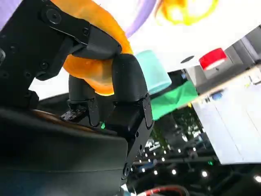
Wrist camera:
(1) Is the separation between the surface at (x=214, y=42) and the camera under 1.1 meters? Answer yes or no.
Solution: yes
(2) Determine whether the surface at (x=65, y=86) is positioned at a distance of less than 0.2 meters from the camera. Answer yes or no.
Solution: no
(3) How much distance separates the camera from the surface at (x=228, y=7)? Measure in m.
Solution: 0.35
(4) From the viewpoint of this shot, is the surface at (x=222, y=131) under 5 meters away? Answer yes or no.
Solution: yes
(5) i need the depth for the surface at (x=181, y=132)
Measure in m.
Solution: 2.31
(6) How far into the scene is the surface at (x=255, y=134), counting from the camera? Measure in m.
Solution: 1.82
(7) what is distance of the surface at (x=195, y=79) to the camera
Measure in m.
Solution: 2.02
